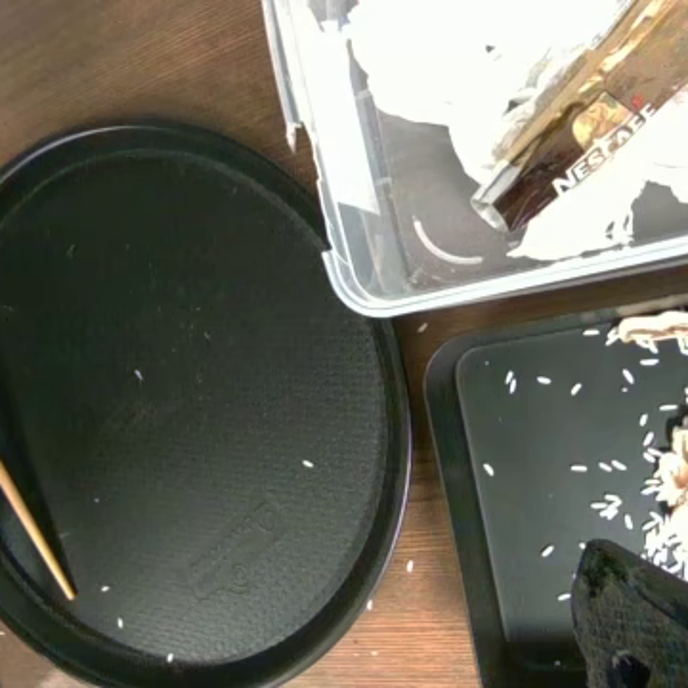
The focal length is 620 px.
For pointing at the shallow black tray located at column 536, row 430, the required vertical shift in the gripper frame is down.
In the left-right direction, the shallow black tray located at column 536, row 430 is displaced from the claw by 12.7 centimeters to the right.
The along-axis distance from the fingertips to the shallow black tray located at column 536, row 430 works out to 18.7 centimeters.
